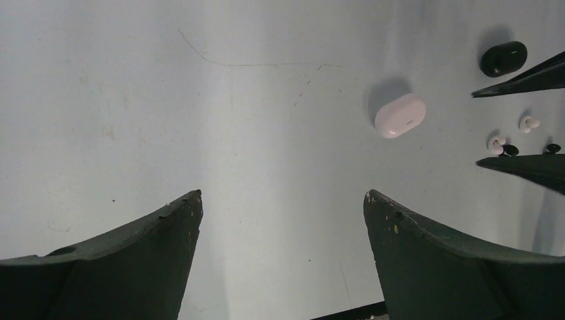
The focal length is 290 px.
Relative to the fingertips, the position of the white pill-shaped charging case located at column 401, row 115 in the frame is higher.
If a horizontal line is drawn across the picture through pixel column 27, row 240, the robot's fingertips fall above it.
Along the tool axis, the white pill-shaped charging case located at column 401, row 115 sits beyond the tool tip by 16.6 cm.
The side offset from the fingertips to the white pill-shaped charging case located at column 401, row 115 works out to 13.4 cm right.
